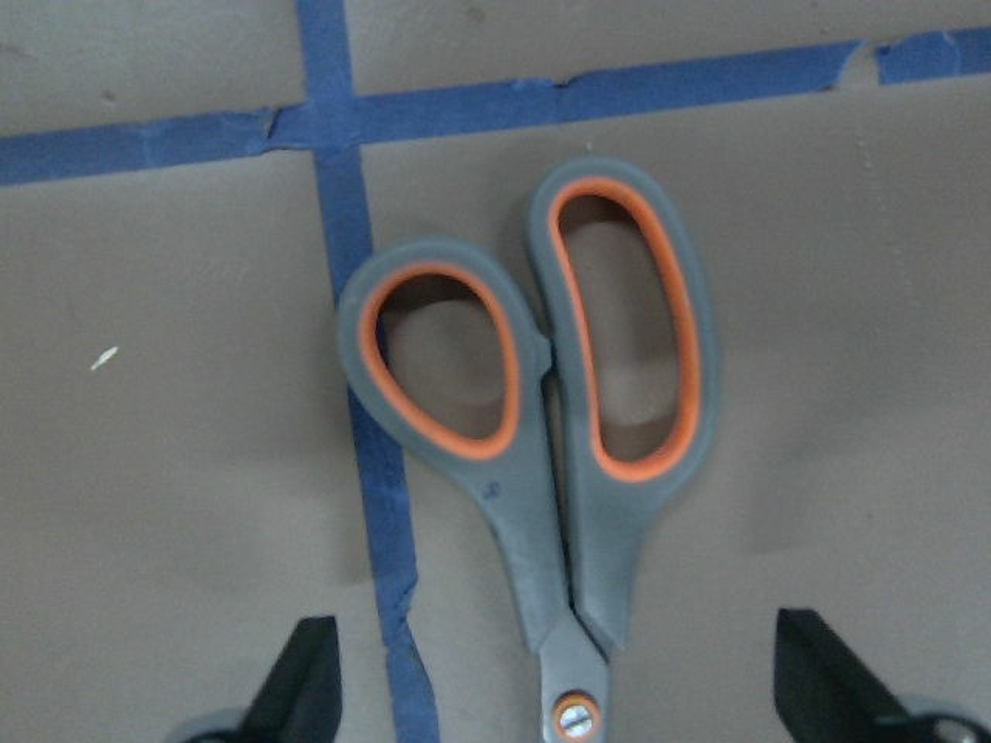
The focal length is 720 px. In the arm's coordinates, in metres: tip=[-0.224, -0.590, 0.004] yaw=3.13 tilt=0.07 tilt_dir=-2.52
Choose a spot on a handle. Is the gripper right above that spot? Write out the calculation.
Handle: pixel (613, 494)
Spot straight below the gripper: (553, 635)
Offset right in the image ~ 0.014 m
Offset up in the image ~ 0.032 m
Image right, in the arm's axes = (cos(yaw), sin(yaw)) = (cos(3.13), sin(3.13)) = (-1.000, 0.012)
Image up, in the arm's axes = (-sin(yaw), cos(yaw)) = (-0.012, -1.000)
Move = offset right * image right + offset up * image up = 0.014 * (-1.000, 0.012) + 0.032 * (-0.012, -1.000) = (-0.014, -0.032) m
New position = tip + move = (-0.224, -0.590) + (-0.014, -0.032) = (-0.238, -0.622) m
Distance to move = sqrt((-0.014)**2 + (-0.032)**2) = 0.035 m
Lined up (within 0.02 m)? 0.035 >= 0.02, so no
